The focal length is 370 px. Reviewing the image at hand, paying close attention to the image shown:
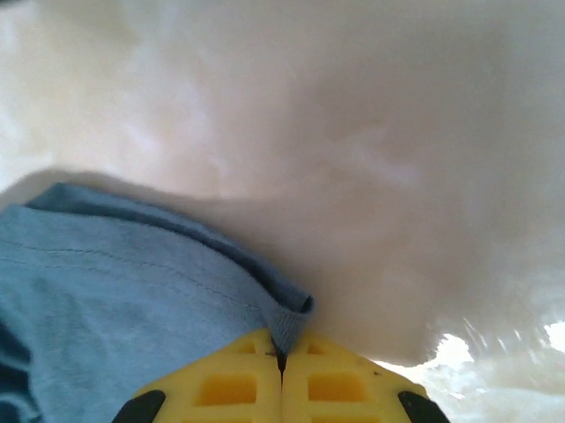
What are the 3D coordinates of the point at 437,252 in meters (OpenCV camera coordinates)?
(0.033, 0.009, 0.079)

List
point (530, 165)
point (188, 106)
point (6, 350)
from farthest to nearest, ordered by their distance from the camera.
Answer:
point (6, 350) > point (188, 106) > point (530, 165)

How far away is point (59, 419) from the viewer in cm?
13.4

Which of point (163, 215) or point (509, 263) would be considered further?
point (163, 215)

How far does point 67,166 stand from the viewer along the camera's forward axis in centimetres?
10.7

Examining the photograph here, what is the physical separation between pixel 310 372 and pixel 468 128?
55mm

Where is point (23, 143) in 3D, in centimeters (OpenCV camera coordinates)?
(-7.9, -2.1, 11.1)

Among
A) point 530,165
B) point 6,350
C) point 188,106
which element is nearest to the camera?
point 530,165

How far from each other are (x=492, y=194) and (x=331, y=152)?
0.108ft

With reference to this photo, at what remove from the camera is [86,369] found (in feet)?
0.407

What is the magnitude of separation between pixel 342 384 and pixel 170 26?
85 millimetres

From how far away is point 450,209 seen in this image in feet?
0.246

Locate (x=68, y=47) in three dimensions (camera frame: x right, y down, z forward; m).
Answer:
(-0.056, -0.043, 0.095)

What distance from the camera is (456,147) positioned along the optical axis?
71mm

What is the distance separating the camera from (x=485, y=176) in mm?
71

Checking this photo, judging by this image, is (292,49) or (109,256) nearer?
(292,49)

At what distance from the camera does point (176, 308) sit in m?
0.103

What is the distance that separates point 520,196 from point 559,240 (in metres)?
0.012

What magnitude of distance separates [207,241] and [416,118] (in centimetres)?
5.7

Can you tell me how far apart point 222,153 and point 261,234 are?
0.073ft

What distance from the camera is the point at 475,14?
0.209ft

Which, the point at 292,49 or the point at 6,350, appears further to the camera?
the point at 6,350

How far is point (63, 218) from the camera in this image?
4.18 inches
